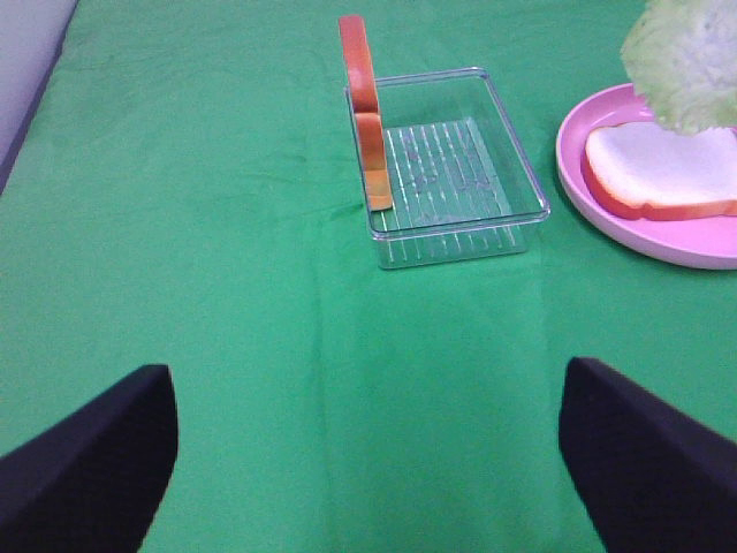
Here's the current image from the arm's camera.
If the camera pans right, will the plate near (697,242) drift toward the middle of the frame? yes
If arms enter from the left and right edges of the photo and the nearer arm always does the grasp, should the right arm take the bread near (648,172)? yes
